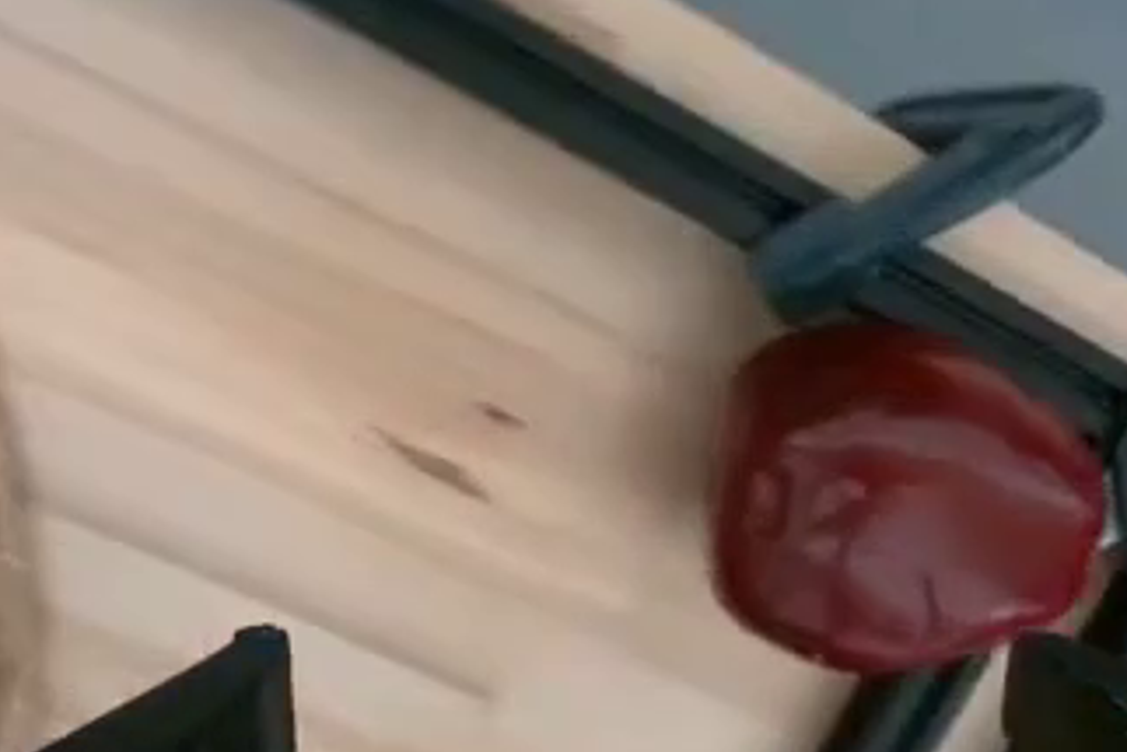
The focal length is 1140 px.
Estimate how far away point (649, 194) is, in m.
0.268
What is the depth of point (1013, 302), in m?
0.277
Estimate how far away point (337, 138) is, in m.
0.261
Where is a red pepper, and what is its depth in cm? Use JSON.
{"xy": [908, 491], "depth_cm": 23.6}
